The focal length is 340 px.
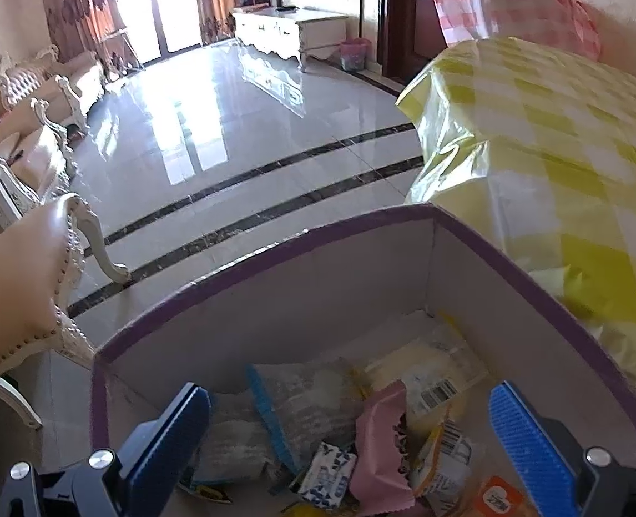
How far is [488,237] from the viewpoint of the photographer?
220 millimetres

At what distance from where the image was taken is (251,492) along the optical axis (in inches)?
8.03

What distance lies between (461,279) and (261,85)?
2828mm

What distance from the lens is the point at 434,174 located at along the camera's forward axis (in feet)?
0.955

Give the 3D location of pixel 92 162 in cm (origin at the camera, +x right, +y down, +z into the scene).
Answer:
(-168.9, -74.8, 208.8)

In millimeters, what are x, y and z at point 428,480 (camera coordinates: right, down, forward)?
(58, 120, 151)

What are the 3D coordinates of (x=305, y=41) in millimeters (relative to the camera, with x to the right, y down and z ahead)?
(-152, -1887, 2553)

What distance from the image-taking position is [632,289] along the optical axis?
5.70 inches

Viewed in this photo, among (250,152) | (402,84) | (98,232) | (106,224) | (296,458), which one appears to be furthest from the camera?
(402,84)

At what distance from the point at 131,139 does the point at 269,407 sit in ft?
8.675

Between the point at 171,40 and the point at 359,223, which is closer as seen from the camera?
the point at 359,223

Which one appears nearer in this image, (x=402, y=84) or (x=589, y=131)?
(x=589, y=131)

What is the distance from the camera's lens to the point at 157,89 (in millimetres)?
3000

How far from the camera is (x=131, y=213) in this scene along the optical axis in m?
1.590

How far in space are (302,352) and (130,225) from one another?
1.588m

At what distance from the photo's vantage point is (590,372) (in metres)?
0.135

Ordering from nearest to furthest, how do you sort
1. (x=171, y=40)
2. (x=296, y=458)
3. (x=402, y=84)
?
(x=296, y=458), (x=402, y=84), (x=171, y=40)

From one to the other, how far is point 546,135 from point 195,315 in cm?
34.4

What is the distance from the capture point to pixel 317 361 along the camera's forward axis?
266 mm

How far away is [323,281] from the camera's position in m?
0.238

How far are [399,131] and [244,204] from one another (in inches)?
39.95

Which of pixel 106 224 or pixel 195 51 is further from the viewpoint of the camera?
pixel 195 51

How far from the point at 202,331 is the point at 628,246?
11.93 inches
